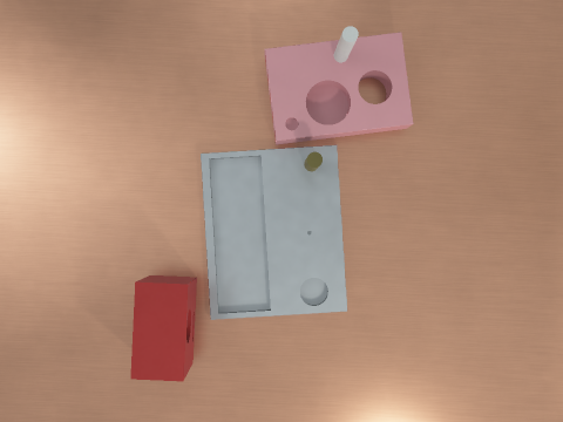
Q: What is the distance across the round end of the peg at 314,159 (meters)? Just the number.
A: 0.015
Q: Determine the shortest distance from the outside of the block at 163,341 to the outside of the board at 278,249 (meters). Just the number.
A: 0.012
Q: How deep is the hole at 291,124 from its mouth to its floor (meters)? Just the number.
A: 0.005
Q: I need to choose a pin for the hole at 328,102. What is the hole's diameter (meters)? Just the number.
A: 0.044
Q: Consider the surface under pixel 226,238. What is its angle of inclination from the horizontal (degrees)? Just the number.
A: 0
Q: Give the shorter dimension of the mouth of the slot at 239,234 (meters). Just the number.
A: 0.053
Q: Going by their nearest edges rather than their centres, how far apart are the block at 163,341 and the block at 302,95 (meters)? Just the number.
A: 0.157
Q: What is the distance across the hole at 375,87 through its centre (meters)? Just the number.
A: 0.033
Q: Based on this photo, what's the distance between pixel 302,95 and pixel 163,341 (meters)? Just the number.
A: 0.267
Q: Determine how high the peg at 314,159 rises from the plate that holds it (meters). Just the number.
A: 0.045
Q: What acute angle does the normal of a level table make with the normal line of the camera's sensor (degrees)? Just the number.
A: 2
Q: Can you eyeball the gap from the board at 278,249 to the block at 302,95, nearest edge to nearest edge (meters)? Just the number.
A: 0.005
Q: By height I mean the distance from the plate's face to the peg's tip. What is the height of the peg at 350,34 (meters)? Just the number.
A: 0.069
